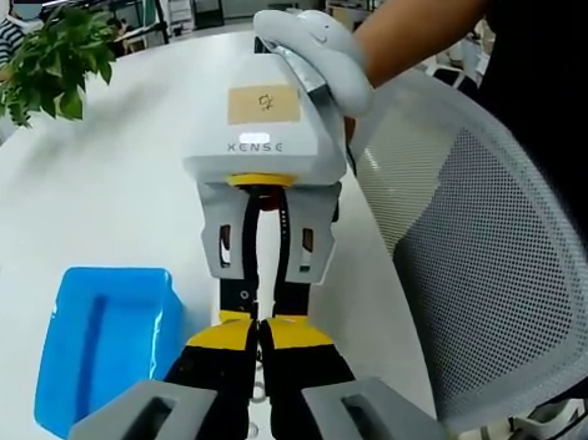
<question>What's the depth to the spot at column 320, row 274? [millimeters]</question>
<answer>approx. 159 millimeters</answer>
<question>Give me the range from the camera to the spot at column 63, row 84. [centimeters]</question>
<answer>approx. 33.1 centimeters</answer>
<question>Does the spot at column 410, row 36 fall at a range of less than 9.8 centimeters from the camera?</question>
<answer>no</answer>
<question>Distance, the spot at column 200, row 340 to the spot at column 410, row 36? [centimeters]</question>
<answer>approx. 25.4 centimeters</answer>
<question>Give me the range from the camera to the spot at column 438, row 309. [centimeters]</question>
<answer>approx. 23.3 centimeters</answer>
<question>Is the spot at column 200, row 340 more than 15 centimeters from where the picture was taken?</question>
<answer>no</answer>
